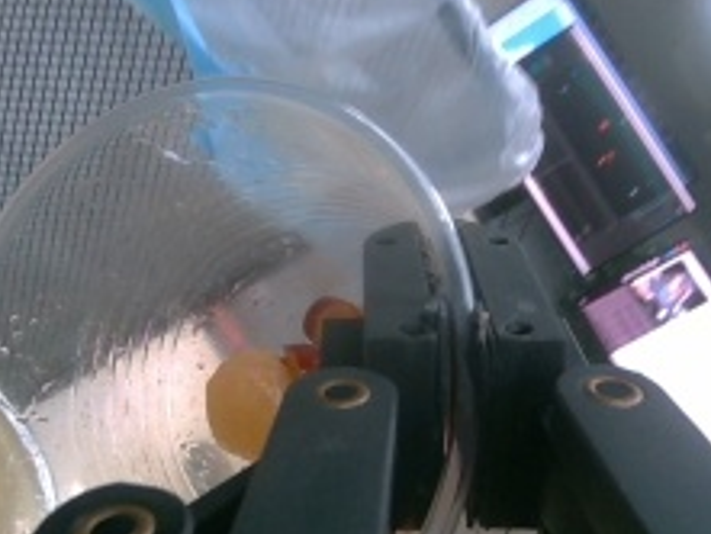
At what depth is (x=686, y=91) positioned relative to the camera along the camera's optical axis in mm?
3840

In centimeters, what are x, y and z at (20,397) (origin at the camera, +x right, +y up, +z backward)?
(-6.7, -2.6, -14.3)

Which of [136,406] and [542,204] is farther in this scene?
[542,204]

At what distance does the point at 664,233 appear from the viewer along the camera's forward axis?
181.2 centimetres

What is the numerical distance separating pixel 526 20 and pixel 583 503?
4.467m

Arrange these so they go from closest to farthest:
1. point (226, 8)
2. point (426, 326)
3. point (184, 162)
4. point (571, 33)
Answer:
point (426, 326) < point (184, 162) < point (226, 8) < point (571, 33)

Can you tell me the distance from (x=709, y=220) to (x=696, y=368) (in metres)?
2.964

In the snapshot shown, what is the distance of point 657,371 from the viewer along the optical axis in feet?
5.849

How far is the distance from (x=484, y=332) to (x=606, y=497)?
0.083 feet

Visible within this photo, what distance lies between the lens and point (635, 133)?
1.797 metres

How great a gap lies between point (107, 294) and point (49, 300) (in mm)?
13

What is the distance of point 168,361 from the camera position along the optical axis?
16.4 cm

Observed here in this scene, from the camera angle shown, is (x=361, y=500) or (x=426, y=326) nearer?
(x=361, y=500)

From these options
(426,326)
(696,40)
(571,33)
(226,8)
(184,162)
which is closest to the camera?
(426,326)

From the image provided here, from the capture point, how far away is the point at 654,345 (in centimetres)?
178.6

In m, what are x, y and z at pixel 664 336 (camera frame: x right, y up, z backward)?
(0.790, -0.176, -1.780)

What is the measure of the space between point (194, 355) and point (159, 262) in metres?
0.023

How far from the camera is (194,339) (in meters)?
0.165

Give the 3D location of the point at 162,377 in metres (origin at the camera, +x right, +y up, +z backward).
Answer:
(-0.044, -0.025, -0.163)

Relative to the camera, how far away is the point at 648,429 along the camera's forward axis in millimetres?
64

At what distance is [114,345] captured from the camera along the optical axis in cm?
16.1

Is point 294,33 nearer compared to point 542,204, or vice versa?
point 294,33

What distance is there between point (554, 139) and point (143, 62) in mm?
1765
